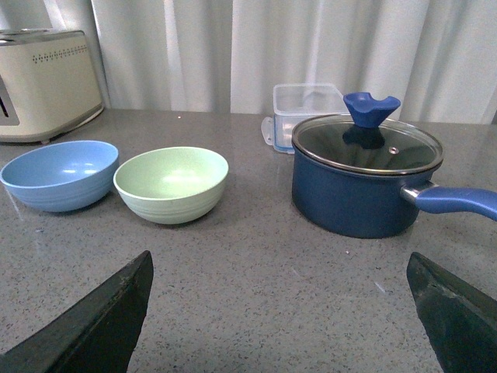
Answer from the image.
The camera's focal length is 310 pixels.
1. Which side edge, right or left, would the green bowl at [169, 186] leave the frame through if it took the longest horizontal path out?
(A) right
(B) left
A
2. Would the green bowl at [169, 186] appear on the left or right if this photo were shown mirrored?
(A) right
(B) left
A
